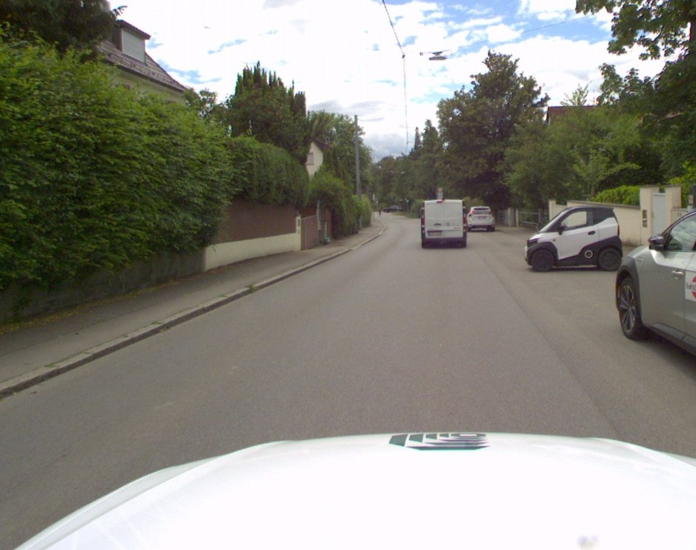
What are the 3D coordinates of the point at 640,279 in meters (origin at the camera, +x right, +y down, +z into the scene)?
(3.21, 0.06, 6.13)

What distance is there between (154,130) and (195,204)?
10.4 feet

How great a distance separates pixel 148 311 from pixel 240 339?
2846 mm

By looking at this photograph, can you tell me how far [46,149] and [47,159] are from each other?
0.12m

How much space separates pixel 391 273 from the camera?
14505 mm

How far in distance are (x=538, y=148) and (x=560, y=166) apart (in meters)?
1.70

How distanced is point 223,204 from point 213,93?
10.9 meters

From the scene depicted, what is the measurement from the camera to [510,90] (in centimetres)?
4804

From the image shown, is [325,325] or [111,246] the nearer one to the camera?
[325,325]

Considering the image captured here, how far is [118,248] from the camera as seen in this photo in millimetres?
10149

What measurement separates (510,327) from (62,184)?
6197mm

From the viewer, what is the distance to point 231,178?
14902 mm

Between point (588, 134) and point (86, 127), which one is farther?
point (588, 134)

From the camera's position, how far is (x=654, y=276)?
222 inches

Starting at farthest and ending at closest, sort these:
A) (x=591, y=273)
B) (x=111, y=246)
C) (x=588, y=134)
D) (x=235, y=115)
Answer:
(x=588, y=134), (x=235, y=115), (x=591, y=273), (x=111, y=246)

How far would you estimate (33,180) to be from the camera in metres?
7.88

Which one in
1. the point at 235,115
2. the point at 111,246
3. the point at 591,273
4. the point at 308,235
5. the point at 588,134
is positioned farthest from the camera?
the point at 588,134

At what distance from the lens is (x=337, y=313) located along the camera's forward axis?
9.31 metres

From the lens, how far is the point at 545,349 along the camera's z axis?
6325mm

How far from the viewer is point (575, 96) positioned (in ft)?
105

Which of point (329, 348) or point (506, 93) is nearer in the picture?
point (329, 348)

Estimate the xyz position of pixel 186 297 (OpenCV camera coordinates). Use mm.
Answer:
(-2828, 356, 11399)

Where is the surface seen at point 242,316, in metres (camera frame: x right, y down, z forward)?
(-1.58, 0.61, 9.83)
